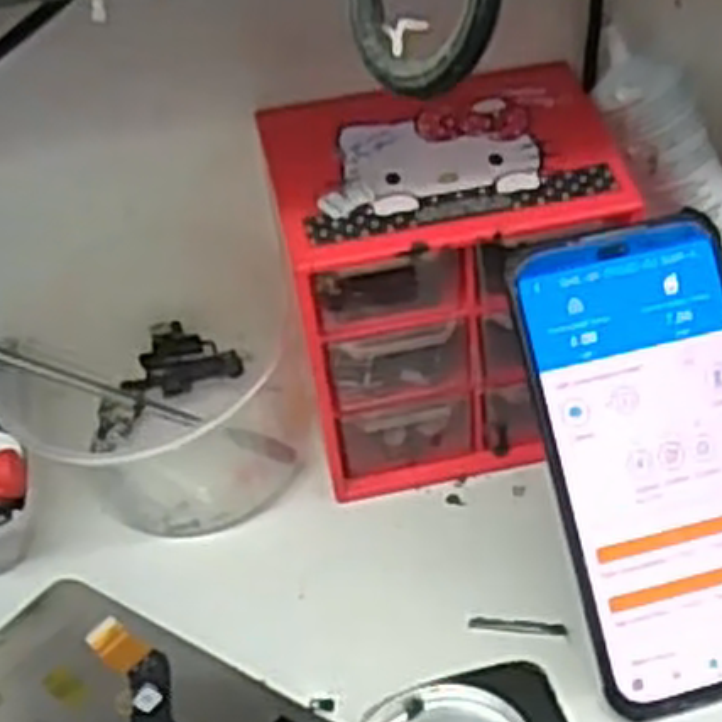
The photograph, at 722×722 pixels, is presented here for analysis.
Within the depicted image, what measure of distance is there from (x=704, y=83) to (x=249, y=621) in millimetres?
280

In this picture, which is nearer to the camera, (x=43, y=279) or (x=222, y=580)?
(x=222, y=580)

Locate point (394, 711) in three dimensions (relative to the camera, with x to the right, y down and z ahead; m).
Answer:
(0.011, 0.120, 0.437)

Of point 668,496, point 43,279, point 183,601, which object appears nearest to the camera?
point 668,496

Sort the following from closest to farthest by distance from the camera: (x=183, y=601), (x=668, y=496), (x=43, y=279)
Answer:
(x=668, y=496) < (x=183, y=601) < (x=43, y=279)

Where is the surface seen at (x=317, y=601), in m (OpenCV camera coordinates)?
(-0.017, 0.090, 0.481)

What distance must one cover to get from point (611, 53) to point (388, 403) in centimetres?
16.1

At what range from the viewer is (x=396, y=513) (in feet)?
1.68

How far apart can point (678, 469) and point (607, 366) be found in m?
0.04

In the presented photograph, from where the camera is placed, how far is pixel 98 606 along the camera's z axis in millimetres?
482

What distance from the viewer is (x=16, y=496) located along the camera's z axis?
49.7 cm

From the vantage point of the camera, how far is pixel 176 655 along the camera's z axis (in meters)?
0.46

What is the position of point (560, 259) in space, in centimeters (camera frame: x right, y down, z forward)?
(6.8, -3.5, 44.4)

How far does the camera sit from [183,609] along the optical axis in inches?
18.80

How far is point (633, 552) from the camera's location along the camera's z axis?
1.412ft

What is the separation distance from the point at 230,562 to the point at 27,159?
17.1 cm

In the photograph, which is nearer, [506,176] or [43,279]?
[506,176]

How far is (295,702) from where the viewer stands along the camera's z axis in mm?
439

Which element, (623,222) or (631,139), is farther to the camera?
(631,139)

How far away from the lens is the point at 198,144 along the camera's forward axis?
1.736 feet

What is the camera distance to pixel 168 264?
551 millimetres

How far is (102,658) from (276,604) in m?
0.07

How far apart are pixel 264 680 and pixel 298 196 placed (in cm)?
17.1
